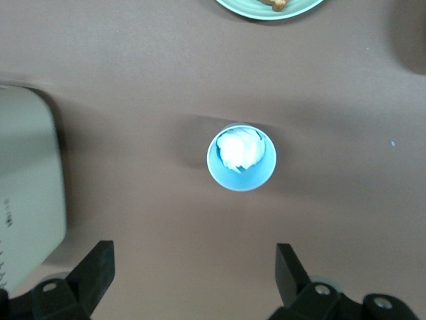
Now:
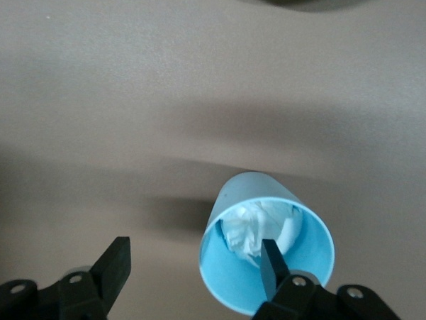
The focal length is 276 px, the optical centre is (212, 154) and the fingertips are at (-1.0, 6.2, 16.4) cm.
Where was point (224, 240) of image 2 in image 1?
[221, 160]
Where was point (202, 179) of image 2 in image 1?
[208, 127]
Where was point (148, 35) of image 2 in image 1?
[176, 41]
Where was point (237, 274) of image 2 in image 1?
[229, 176]
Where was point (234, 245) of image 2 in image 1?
[227, 161]
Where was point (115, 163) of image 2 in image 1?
[155, 118]
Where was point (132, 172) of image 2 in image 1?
[166, 124]
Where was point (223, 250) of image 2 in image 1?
[221, 165]
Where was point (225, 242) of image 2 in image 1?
[222, 161]
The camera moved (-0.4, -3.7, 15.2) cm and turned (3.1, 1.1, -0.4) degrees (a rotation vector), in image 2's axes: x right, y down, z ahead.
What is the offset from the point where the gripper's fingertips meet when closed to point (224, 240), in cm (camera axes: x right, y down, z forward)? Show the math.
In image 1: (221, 160)
Lens distortion: small
Without the rotation = (221, 160) rotated by (-3.1, -1.1, 0.4) degrees = (216, 175)
Parallax in y = 175 - 240 = -65 px
Pixels from centre = 175 - 154 = 21 px
Depth = (focal length * move down - pixels from centre * move ahead) / parallax = (276 * (-3.7) - 21 * 15.2) / (-65) = (-1021.2 - 319.2) / (-65) = -1340.4 / (-65) = 20.6 cm
Right of the camera = (x - centre x) * depth / focal length = (224 - 212) * 20.6 / 276 = 0.9 cm
Down from the camera = (y - centre y) * depth / focal length = (240 - 154) * 20.6 / 276 = 6.4 cm
From the fingertips = (right, down, depth) - fingertips = (0.9, 6.4, 20.6) - (-1.0, 6.2, 16.4) = (1.9, 0.2, 4.2) cm
If I closed now, would that point be between the fingertips? no
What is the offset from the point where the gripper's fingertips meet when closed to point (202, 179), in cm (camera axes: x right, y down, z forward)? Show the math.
In image 1: (208, 127)
Lens distortion: small
Without the rotation = (208, 127) rotated by (-3.1, -1.1, 0.4) degrees = (203, 142)
Parallax in y = 142 - 179 = -37 px
Pixels from centre = 142 - 154 = -12 px
Depth = (focal length * move down - pixels from centre * move ahead) / parallax = (276 * (-3.7) - (-12) * 15.2) / (-37) = (-1021.2 - (-182.4)) / (-37) = -838.8 / (-37) = 22.7 cm
Right of the camera = (x - centre x) * depth / focal length = (202 - 212) * 22.7 / 276 = -0.8 cm
Down from the camera = (y - centre y) * depth / focal length = (179 - 154) * 22.7 / 276 = 2.1 cm
From the fingertips = (right, down, depth) - fingertips = (-0.8, 2.1, 22.7) - (-1.0, 6.2, 16.4) = (0.2, -4.1, 6.3) cm
If I closed now, would that point be between the fingertips? no
